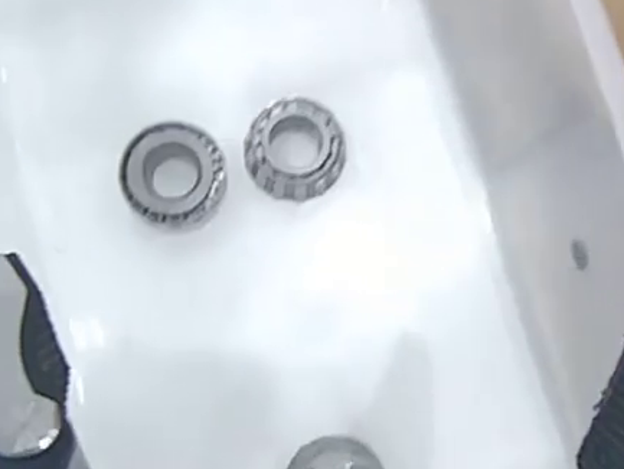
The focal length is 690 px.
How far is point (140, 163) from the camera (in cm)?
24.7
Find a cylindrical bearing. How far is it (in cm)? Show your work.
Location: (294, 147)
Edge pixels: (250, 175), (338, 125)
Size in pixels = √((338 - 250)² + (175 - 125)²) = 101 px
Physical size ≈ 3.7 cm
Distance = focal length · physical size / size in pixels = 690 · 3.7 / 101 = 25.3 cm
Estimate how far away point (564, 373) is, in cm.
25.1
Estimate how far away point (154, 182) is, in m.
0.255
